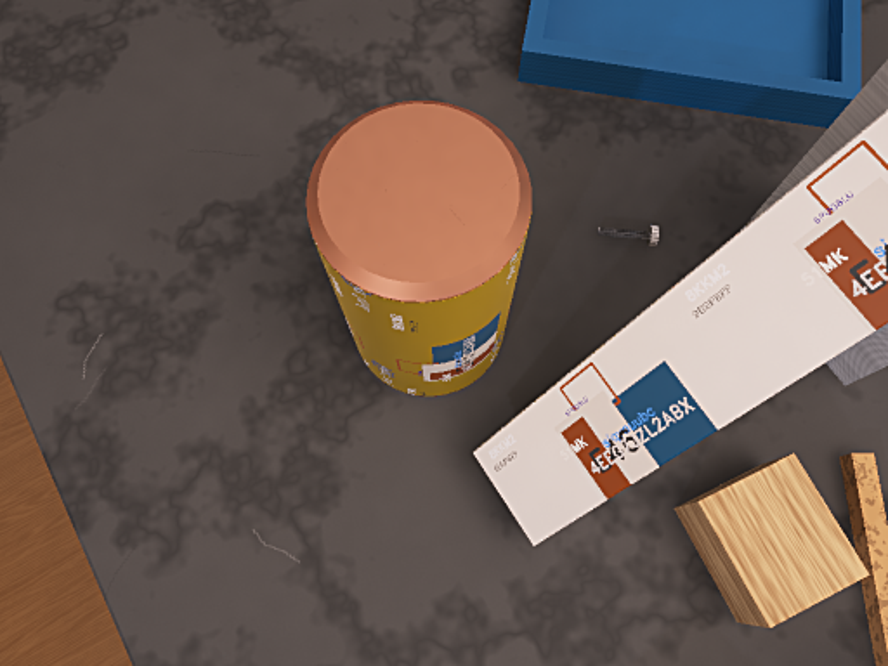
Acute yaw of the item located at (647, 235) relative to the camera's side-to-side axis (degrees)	5
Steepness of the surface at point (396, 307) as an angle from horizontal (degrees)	89
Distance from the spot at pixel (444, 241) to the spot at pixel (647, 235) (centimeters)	15.9
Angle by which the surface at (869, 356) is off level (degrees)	90
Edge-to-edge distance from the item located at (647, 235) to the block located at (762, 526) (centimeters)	10.5
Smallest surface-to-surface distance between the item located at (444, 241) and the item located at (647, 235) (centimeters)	5.6
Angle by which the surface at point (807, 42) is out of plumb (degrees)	90
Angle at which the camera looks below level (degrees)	72
